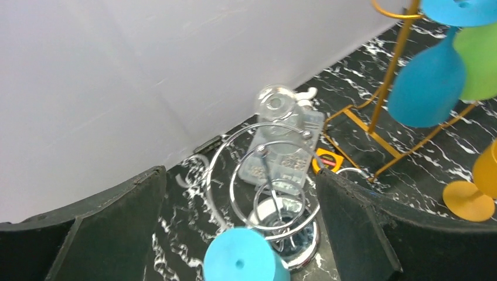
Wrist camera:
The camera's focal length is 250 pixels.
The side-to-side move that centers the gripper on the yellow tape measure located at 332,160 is 18.8cm right.
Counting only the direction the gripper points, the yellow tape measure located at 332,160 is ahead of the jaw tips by 23.0cm.
